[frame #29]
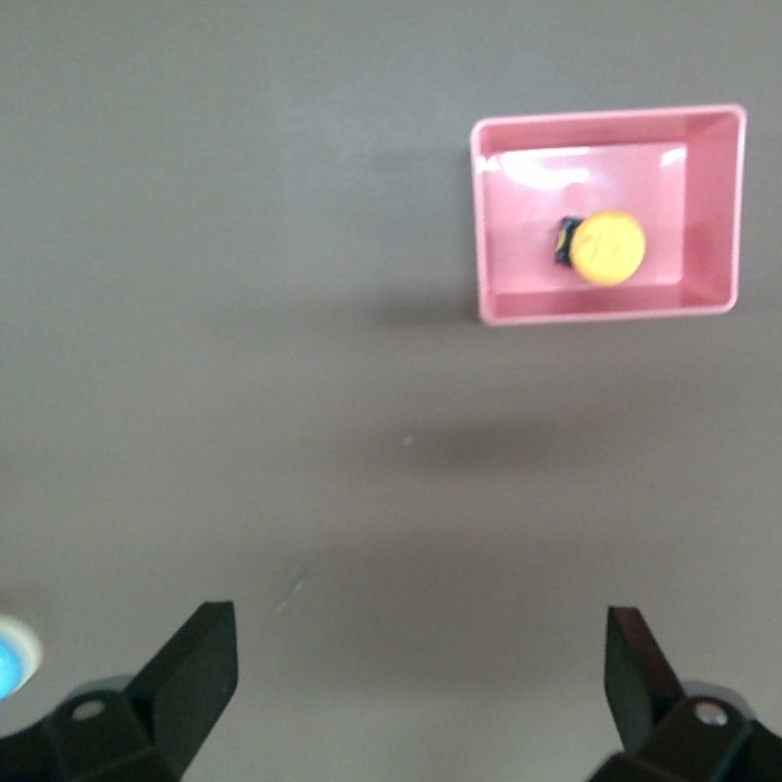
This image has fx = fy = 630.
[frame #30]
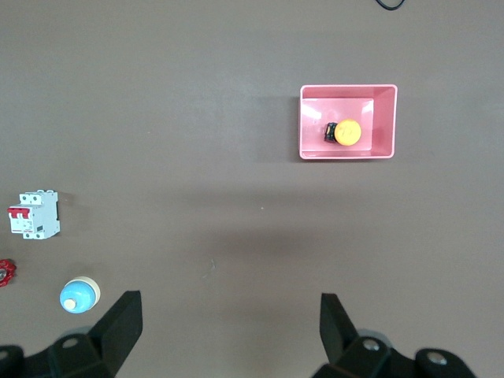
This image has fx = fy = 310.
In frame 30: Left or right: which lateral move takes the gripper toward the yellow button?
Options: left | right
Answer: right
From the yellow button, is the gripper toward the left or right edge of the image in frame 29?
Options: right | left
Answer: left
